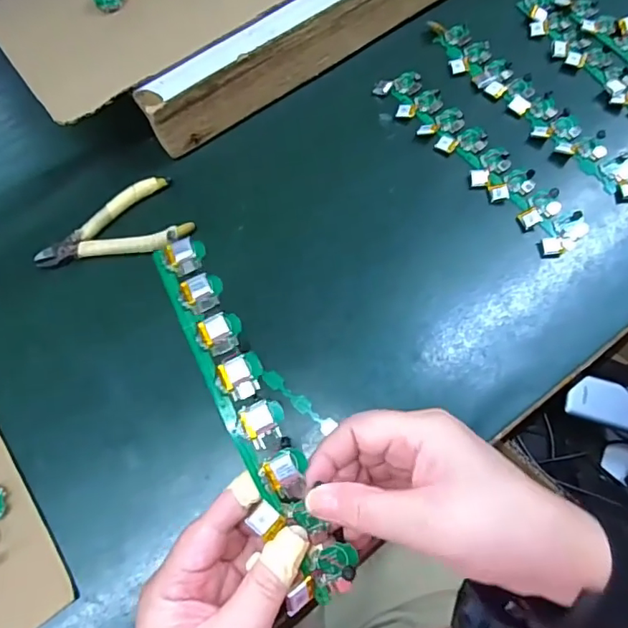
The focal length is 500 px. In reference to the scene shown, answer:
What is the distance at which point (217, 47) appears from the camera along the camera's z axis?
40.5cm

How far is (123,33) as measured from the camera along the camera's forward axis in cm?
41.7

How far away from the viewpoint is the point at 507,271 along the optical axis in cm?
41.0

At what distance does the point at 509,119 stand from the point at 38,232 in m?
0.426

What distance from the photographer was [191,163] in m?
0.451

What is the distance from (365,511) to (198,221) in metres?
0.284

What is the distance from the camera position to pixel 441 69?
1.573 ft

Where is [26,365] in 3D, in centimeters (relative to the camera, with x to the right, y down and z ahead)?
(-21.9, 4.0, 38.4)

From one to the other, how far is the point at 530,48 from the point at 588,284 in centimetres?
24.8

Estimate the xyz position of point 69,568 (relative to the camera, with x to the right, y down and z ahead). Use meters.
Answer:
(-0.166, 0.173, 0.341)

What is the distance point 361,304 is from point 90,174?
265mm

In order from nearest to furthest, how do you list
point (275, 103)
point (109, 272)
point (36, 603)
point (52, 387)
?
point (36, 603), point (52, 387), point (109, 272), point (275, 103)

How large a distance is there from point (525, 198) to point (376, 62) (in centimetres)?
19.4

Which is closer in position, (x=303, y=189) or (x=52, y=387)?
(x=52, y=387)

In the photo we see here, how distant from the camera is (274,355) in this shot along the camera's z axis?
15.34 inches

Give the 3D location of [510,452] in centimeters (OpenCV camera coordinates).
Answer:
(18.8, 13.2, 48.1)

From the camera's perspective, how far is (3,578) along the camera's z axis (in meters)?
0.338

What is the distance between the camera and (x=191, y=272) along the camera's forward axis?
11.98 inches

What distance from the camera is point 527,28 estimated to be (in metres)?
0.494

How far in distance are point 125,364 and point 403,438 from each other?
23.5 centimetres

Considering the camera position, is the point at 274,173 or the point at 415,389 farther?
the point at 274,173

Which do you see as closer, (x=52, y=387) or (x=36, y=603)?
(x=36, y=603)

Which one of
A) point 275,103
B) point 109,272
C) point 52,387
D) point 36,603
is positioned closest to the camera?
point 36,603
